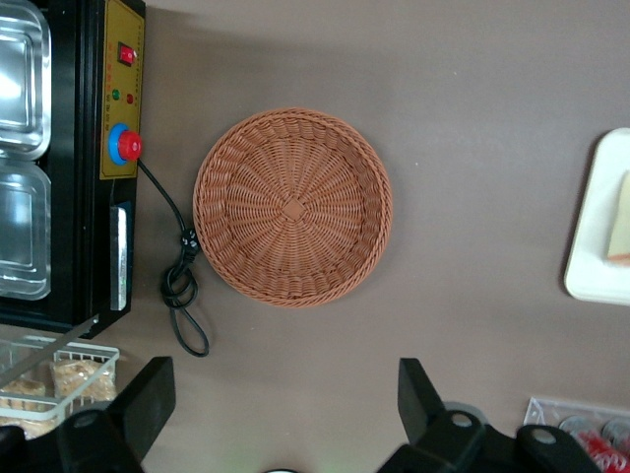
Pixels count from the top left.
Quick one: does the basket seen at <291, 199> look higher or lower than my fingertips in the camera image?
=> higher
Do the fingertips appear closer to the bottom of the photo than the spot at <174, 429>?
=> no
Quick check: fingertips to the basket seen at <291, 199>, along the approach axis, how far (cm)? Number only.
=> 44.4
